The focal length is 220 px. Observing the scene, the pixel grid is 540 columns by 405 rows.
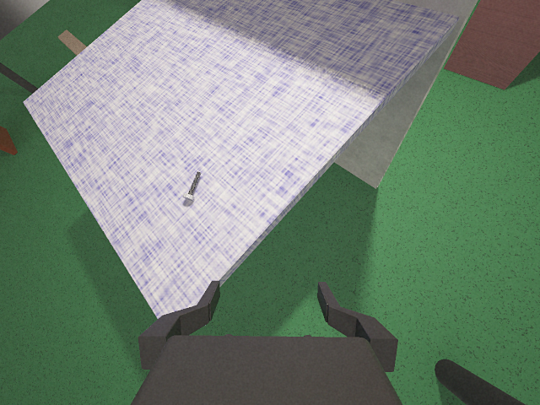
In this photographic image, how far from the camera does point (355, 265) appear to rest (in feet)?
3.255

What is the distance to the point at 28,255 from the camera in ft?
4.794

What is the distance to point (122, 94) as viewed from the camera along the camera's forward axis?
0.549 meters

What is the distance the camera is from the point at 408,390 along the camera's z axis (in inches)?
31.88

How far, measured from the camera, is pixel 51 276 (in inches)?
53.45

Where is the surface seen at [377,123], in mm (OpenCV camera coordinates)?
(361, -265, 743)

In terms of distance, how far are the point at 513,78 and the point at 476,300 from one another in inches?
41.38

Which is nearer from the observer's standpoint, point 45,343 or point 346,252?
point 346,252

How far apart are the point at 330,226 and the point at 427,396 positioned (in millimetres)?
697

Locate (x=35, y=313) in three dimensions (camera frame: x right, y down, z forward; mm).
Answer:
(-1366, 647, 1292)

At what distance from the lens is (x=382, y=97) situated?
14.81 inches

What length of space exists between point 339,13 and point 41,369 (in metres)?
1.983

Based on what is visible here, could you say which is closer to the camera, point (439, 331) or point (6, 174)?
point (439, 331)

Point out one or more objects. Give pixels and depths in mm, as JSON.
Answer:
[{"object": "bolt", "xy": [192, 187], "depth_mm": 388}]

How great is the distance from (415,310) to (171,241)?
0.978 meters

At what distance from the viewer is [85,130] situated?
0.533 m

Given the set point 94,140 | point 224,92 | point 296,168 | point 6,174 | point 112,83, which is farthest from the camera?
point 6,174

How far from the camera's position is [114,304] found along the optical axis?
47.15 inches
